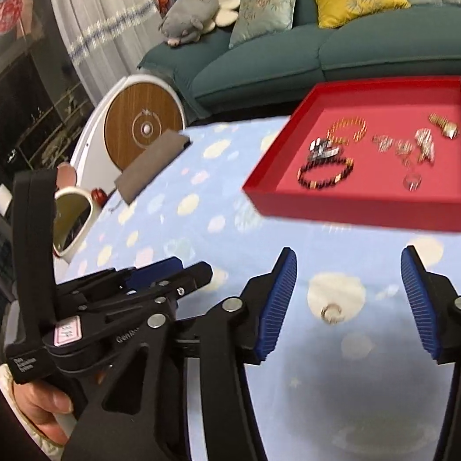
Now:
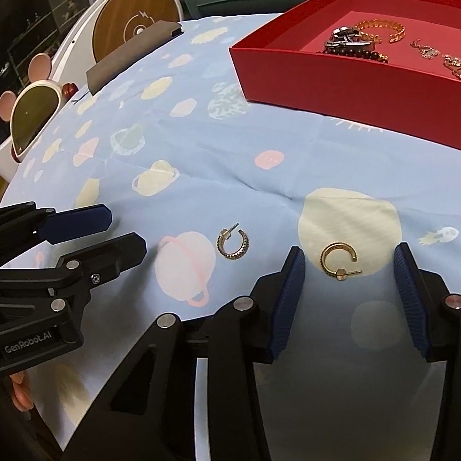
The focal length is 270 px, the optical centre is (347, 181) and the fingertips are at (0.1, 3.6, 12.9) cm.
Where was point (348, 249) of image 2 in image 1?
[336, 307]
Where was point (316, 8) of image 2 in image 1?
[296, 123]
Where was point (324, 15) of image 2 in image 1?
[302, 125]
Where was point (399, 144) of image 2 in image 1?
[363, 236]
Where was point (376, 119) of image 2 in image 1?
[346, 222]
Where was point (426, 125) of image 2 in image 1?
[376, 221]
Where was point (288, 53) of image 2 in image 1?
[283, 194]
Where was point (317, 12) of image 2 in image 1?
[297, 126]
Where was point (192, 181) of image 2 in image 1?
[239, 279]
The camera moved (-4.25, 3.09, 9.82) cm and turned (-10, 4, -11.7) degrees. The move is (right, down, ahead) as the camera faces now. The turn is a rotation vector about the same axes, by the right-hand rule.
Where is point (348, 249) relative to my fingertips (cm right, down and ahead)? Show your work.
Same point in image 1: (336, 307)
Lens distortion: too large to triangulate
Estimated depth ~ 12.7 cm
Right of the camera = (x - centre x) * depth / focal length = (348 - 347) * 12.7 / 270 = 0.0 cm
Down from the camera = (y - centre y) * depth / focal length = (249 - 181) * 12.7 / 270 = 3.2 cm
From the fingertips = (right, down, depth) - fingertips = (0.0, 3.2, 12.7) - (0.1, 3.6, 12.9) = (-0.1, -0.4, -0.2) cm
Would closing now pinch that exact spot? yes
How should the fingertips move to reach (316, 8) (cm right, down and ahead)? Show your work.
Same point in image 1: (296, 123)
Lens distortion: too large to triangulate
Estimated depth ~ 24.9 cm
Right of the camera ~ -3.3 cm
Down from the camera ~ -18.9 cm
From the fingertips = (right, down, depth) - fingertips = (-3.3, -18.9, 24.9) - (0.1, 3.6, 12.9) = (-3.4, -22.5, 12.0) cm
Would closing now pinch that exact spot? no
